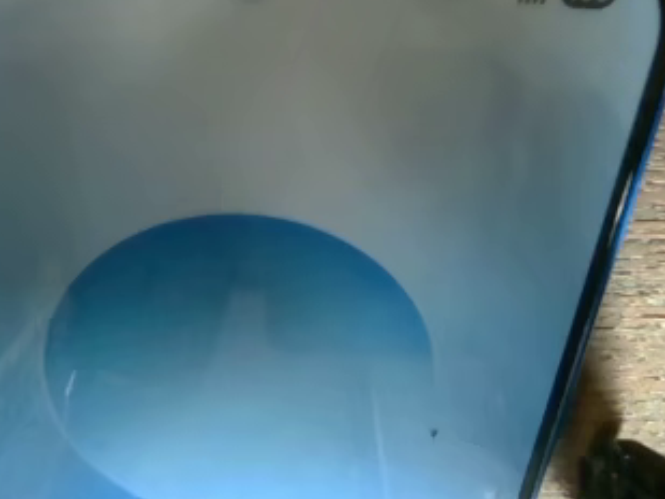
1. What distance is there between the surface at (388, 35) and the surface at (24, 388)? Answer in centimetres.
Looks like 5.5cm.
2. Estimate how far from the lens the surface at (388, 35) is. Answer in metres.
Roughly 0.061m.
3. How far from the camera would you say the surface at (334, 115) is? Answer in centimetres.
Roughly 6.5cm from the viewpoint.
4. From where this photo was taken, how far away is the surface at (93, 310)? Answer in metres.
Depth: 0.073m.
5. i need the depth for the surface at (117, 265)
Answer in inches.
Approximately 2.8in.
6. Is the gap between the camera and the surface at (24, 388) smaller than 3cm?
No
